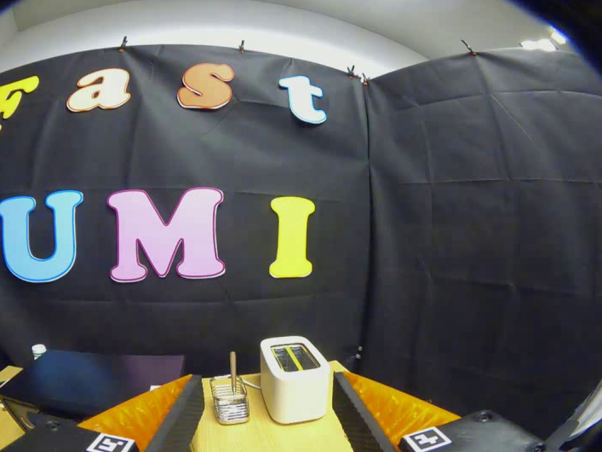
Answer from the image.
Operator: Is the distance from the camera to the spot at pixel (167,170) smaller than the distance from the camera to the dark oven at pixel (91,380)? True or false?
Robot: False
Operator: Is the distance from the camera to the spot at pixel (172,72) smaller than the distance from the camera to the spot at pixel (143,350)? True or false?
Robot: False
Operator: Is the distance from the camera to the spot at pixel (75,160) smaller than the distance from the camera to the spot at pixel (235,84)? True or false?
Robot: True
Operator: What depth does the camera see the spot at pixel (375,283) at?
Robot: 1.083 m
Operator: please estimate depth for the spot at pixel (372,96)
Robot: 1.181 m
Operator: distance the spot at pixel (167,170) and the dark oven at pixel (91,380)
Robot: 0.732 m
